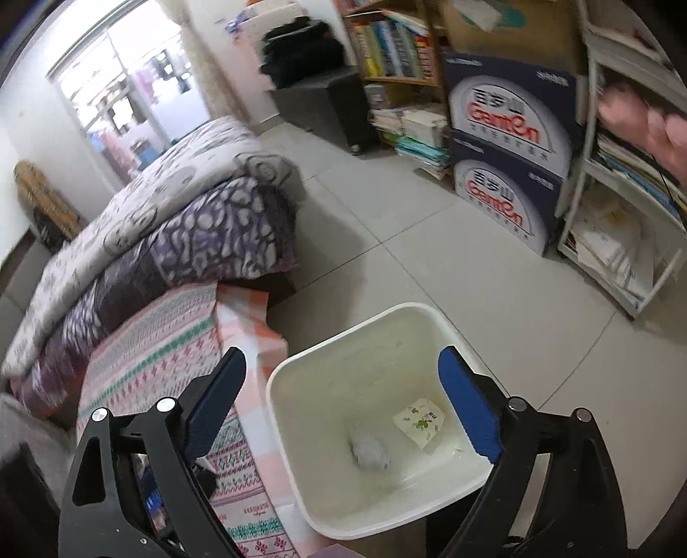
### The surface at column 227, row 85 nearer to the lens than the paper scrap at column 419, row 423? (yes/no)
No.

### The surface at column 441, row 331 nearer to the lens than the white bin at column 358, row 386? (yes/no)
Yes.

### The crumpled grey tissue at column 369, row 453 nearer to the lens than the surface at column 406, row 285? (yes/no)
Yes.

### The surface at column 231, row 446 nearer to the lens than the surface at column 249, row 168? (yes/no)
Yes.

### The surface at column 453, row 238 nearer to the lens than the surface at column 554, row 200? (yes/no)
No.

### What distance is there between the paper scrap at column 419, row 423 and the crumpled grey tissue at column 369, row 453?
10.4 centimetres.

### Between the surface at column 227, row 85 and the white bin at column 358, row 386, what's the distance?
250.8 centimetres.

